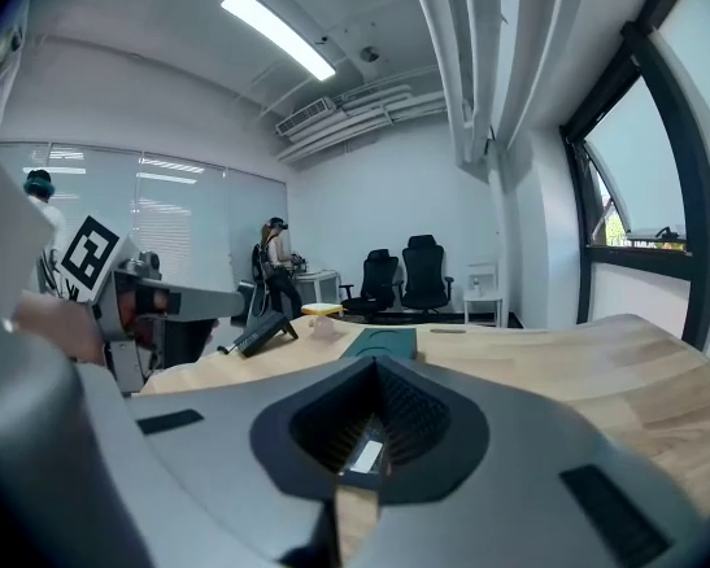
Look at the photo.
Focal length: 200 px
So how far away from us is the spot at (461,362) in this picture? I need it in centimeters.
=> 42.8
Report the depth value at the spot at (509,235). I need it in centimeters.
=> 177.3
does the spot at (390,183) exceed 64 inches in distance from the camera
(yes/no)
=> Yes
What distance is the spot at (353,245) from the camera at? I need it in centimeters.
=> 289.7
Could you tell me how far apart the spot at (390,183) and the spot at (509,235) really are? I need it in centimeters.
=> 169.4
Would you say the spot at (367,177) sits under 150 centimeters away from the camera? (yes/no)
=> No
